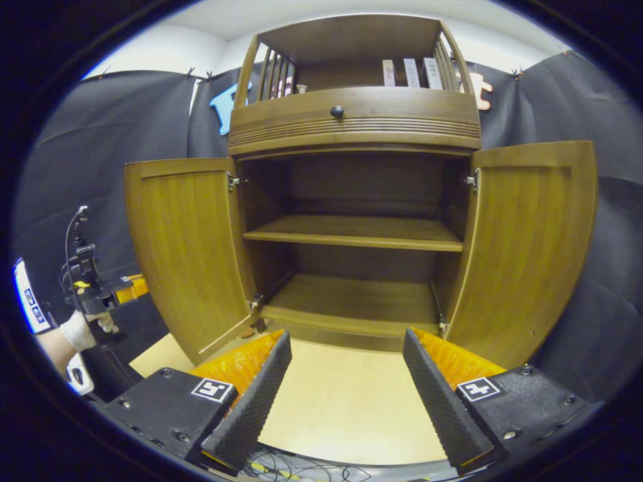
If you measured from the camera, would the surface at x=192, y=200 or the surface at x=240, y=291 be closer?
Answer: The surface at x=192, y=200.
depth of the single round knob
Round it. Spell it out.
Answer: Thirty-eight centimetres.
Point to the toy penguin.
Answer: Toy penguin not found.
